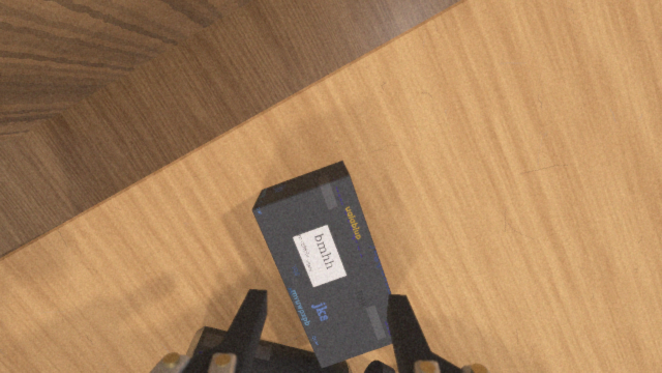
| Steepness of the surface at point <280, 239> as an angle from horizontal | 0° |
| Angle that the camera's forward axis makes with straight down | 15° |
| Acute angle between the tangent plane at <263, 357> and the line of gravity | 11° |
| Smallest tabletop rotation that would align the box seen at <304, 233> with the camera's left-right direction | 70° |
